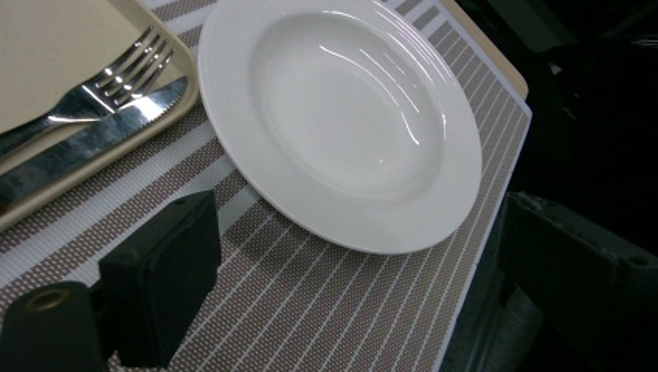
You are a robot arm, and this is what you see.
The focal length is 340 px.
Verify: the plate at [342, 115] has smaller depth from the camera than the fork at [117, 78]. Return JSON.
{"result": false}

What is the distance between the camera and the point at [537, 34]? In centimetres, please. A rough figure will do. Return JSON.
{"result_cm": 142}

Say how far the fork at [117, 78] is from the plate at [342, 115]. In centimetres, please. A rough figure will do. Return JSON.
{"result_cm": 14}

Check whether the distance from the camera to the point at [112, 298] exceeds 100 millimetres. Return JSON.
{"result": false}

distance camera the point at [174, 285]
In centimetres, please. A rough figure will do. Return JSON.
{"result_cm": 7}

